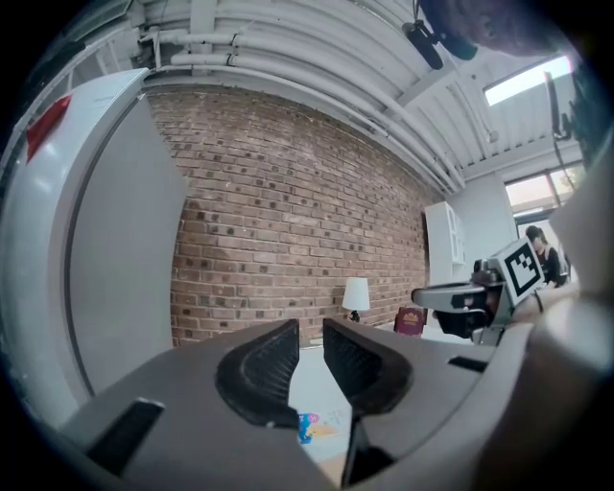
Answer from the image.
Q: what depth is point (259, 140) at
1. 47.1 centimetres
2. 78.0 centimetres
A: 2. 78.0 centimetres
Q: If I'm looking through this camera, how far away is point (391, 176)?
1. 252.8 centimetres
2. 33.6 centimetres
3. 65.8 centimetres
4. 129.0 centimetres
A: 4. 129.0 centimetres
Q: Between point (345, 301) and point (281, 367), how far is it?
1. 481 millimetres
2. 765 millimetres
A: 2. 765 millimetres
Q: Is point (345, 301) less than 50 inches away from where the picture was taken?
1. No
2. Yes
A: 2. Yes
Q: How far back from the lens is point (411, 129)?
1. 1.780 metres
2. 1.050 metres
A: 2. 1.050 metres
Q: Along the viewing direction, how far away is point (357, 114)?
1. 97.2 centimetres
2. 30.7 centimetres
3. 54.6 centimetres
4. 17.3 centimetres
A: 1. 97.2 centimetres
